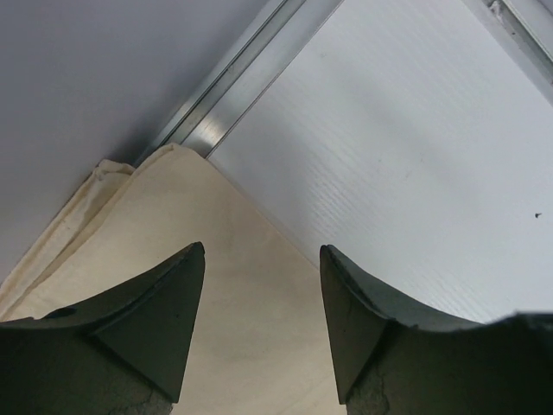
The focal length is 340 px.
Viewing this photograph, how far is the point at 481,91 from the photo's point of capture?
179 millimetres

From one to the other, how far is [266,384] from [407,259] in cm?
11.2

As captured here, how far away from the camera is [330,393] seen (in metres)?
0.20

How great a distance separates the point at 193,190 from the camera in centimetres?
17.8

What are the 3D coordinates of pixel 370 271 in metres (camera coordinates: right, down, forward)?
(0.055, 0.035, 0.194)

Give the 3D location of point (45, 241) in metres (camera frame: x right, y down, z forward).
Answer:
(-0.114, 0.015, 0.167)

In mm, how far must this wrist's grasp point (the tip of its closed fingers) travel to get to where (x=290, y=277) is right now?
49

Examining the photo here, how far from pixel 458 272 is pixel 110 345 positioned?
7.62 inches

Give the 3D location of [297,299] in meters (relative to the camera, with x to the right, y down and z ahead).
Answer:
(0.013, 0.050, 0.195)

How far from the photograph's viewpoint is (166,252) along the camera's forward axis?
0.18 m

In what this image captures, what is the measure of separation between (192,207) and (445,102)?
5.72 inches

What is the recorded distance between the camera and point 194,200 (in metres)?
0.18

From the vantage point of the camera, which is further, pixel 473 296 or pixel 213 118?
pixel 473 296

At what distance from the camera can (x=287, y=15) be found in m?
0.17

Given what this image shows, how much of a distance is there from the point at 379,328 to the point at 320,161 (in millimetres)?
125

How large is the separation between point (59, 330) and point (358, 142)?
16.0cm

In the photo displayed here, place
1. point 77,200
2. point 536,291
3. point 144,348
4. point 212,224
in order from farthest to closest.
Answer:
point 536,291
point 212,224
point 77,200
point 144,348

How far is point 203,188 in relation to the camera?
17.8 centimetres

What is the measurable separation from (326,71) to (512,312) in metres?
0.18

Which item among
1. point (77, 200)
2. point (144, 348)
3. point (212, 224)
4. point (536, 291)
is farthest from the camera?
point (536, 291)

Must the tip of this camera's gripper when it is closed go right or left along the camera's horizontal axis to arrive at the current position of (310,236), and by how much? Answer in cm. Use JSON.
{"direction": "right", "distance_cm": 2.5}

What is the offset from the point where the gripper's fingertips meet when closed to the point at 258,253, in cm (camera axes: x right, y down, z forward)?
(-0.4, 0.6, 3.8)

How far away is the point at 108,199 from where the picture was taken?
0.553 feet

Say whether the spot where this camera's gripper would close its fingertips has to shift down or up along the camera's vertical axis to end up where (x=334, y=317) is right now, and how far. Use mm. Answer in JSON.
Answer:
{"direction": "down", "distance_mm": 19}

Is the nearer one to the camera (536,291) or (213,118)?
(213,118)

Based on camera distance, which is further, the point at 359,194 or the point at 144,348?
the point at 359,194

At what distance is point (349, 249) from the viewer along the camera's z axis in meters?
0.19
